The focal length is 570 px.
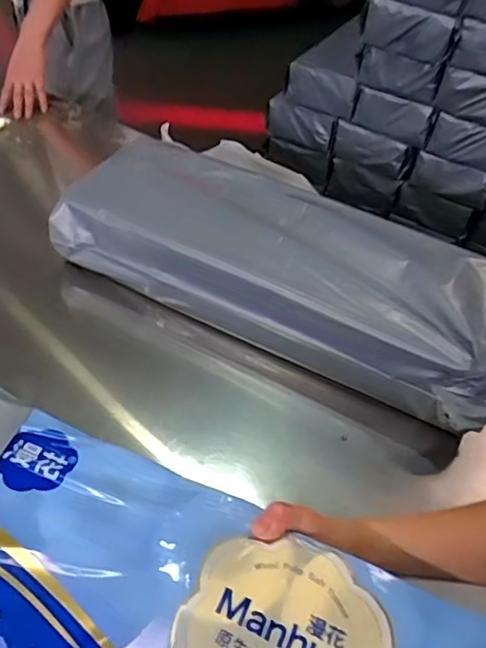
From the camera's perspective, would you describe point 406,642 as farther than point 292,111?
No

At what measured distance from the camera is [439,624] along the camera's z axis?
404 mm

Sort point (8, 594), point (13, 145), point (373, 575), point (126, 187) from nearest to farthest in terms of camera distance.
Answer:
point (8, 594)
point (373, 575)
point (126, 187)
point (13, 145)

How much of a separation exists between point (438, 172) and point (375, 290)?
1.17 m

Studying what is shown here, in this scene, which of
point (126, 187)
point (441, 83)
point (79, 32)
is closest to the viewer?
point (126, 187)

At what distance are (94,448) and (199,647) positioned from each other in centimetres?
17.7

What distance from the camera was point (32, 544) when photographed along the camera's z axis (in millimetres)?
398

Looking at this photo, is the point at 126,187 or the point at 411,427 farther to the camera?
the point at 126,187

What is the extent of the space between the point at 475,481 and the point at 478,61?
4.136 feet

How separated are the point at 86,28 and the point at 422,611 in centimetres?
139.8

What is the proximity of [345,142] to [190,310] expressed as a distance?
1209 mm

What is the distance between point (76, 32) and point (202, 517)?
128.2 cm

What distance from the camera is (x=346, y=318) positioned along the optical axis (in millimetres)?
671

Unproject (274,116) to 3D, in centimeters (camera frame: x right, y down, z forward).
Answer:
(9.7, -64.9, 187.1)

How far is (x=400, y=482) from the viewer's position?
683 mm

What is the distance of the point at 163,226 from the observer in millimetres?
757

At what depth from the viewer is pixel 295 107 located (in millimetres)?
1844

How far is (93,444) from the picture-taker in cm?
46.4

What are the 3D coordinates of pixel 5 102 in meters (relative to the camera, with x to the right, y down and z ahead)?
(-0.476, -0.439, 1.158)

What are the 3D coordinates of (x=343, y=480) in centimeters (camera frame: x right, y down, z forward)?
(12.2, 19.2, 68.9)

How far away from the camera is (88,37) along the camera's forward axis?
1377 mm

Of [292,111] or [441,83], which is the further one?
[292,111]

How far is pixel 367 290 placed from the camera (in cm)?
68.9
